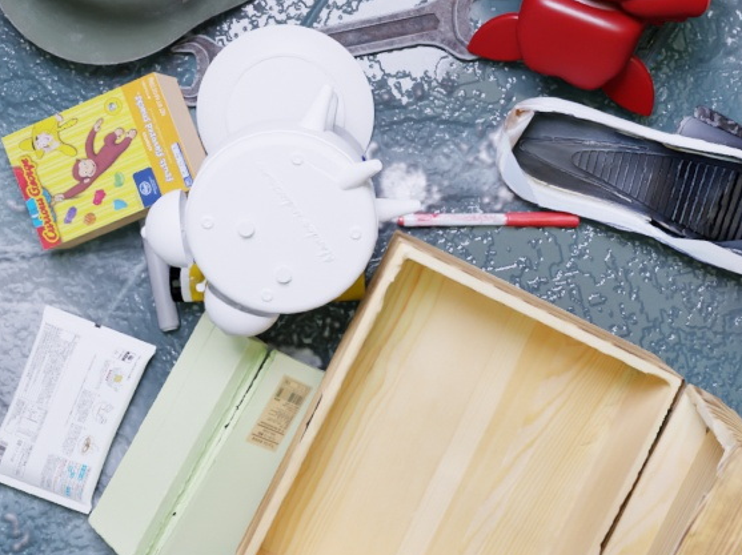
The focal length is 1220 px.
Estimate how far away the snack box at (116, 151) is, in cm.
90.3
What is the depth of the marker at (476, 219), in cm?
95.8
